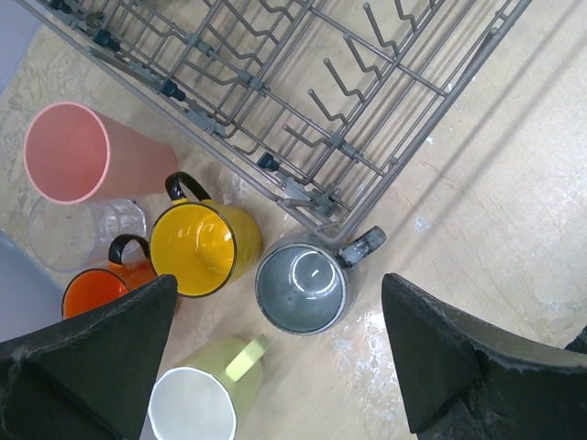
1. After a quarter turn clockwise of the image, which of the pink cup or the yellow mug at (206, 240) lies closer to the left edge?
The yellow mug.
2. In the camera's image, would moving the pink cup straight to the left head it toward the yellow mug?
No.
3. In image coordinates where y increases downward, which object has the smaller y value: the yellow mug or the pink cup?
The pink cup.
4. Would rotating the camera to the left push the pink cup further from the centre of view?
No.
